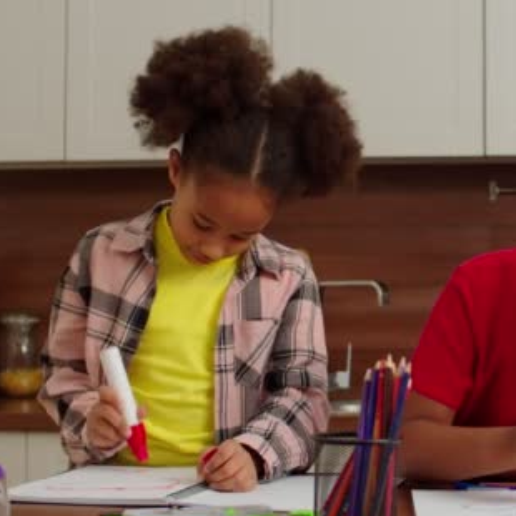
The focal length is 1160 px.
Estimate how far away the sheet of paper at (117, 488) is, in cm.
118.7
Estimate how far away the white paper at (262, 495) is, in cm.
115.0
